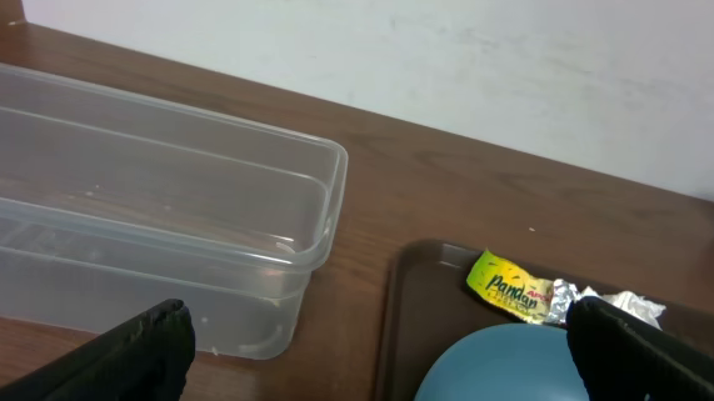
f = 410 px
lateral correction for the brown serving tray at [405, 314]:
Right 2 centimetres
the crumpled wrapper at [518, 289] L-R distance from jaws:
Right 11 centimetres
up/down move to align with the dark-blue bowl at [500, 364] (tool frame):
Down 15 centimetres
end effector lateral offset to the dark-blue bowl at [500, 364]:
Right 8 centimetres
the brown serving tray at [405, 314] depth (from camera):
31 centimetres
